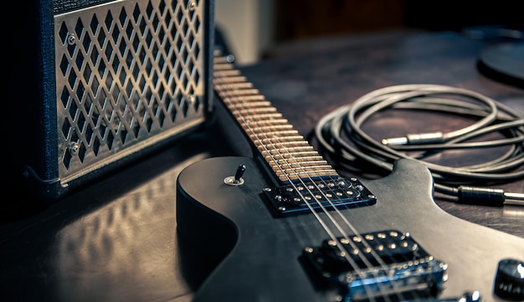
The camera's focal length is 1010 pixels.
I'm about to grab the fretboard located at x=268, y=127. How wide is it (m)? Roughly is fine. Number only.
0.04

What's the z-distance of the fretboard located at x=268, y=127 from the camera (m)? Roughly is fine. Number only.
1.15

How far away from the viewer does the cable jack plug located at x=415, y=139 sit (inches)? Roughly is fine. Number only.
47

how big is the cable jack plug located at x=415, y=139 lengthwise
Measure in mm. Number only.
72

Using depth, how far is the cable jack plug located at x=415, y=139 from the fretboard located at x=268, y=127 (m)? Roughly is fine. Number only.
0.18

